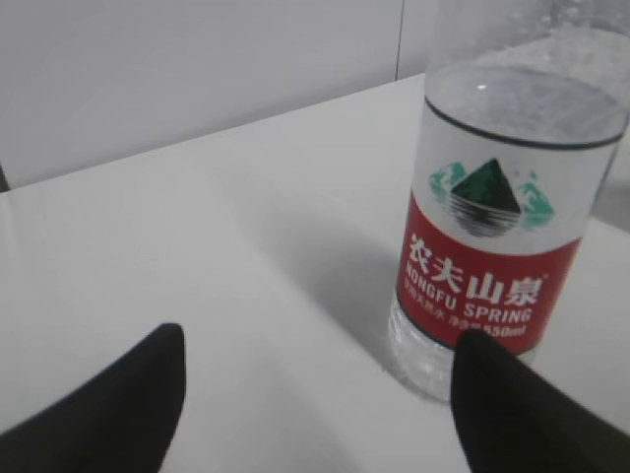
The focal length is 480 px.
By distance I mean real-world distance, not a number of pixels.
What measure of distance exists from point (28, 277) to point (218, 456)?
15.4 centimetres

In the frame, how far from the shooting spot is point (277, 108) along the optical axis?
45.9 cm

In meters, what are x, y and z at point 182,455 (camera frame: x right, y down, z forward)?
(-0.050, 0.088, 0.183)

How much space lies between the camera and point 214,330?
234 mm

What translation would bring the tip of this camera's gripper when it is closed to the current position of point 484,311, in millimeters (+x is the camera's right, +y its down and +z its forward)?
(57, 0, 49)

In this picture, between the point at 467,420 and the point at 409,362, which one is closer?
the point at 467,420

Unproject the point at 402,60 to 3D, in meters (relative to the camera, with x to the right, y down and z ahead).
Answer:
(0.097, -0.178, 0.541)

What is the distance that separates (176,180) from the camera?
13.77 inches

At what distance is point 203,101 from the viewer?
405 mm

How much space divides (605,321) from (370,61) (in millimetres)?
353

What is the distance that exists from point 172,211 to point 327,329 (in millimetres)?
142

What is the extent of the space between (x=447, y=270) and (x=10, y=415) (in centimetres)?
18.0

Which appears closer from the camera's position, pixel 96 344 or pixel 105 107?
pixel 96 344

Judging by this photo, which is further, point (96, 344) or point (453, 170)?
point (96, 344)

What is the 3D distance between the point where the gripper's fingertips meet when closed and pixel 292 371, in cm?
10.2

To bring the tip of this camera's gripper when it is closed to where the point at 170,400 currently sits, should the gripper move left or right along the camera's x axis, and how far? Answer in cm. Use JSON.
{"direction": "left", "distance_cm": 3.4}

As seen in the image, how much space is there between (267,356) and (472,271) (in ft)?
0.344

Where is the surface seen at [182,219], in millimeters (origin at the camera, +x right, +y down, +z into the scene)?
(-85, -1, 311)

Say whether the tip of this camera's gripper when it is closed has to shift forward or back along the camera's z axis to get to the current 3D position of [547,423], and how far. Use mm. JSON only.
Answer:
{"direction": "back", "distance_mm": 41}

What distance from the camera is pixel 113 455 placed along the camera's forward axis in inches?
3.19

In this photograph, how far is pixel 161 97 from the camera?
38.0 centimetres

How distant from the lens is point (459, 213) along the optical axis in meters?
0.157

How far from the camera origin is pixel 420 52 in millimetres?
556

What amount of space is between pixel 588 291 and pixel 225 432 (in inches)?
7.89

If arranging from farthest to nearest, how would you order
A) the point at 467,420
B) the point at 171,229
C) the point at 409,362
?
the point at 171,229, the point at 409,362, the point at 467,420

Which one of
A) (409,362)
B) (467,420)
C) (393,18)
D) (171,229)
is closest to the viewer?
(467,420)

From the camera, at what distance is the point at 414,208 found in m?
0.177
